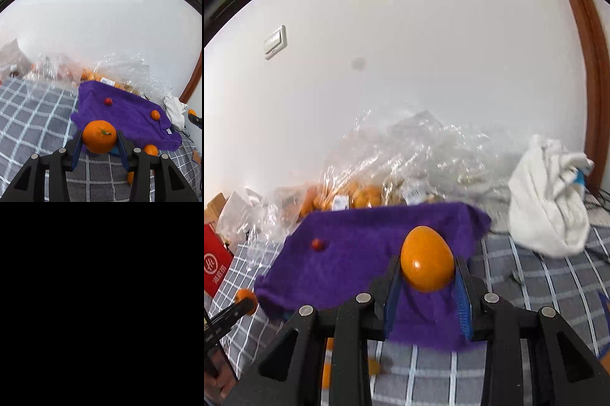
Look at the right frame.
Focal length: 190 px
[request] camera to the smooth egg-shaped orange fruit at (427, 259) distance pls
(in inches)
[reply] It's roughly 4.1in from the lens.
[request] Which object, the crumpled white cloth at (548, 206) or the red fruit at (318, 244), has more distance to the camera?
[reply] Farther: the red fruit
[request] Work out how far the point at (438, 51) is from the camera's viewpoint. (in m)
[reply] Around 0.309m.
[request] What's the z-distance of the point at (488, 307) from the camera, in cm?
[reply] I'd estimate 6.4cm.
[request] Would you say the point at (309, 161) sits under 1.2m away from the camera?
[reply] yep
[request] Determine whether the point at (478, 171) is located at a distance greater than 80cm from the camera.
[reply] nope
